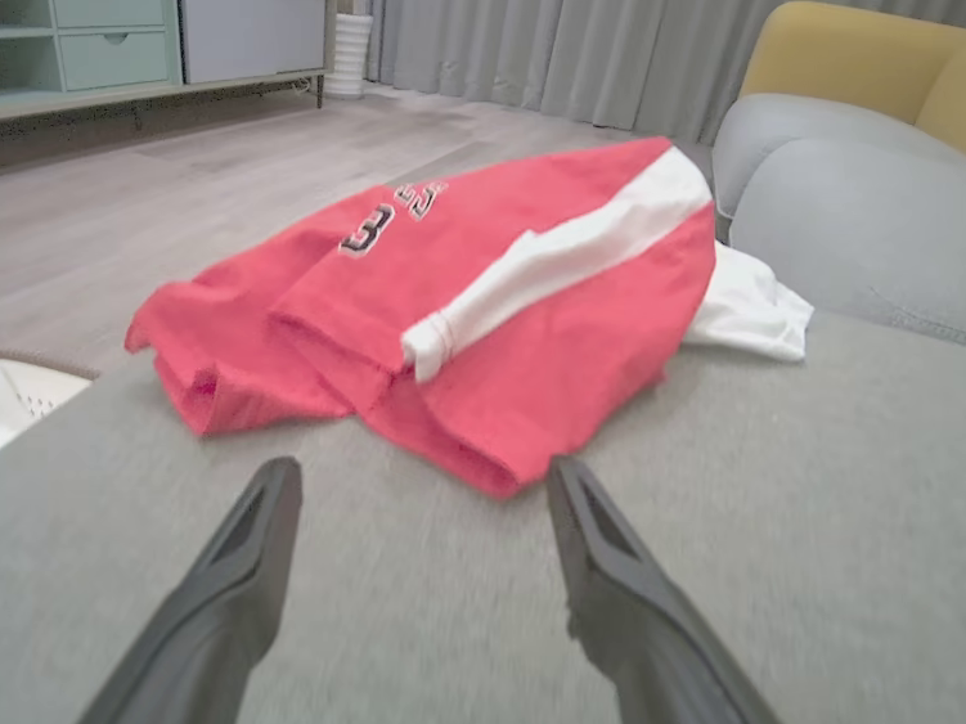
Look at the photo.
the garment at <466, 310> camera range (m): 0.236
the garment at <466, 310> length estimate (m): 0.240
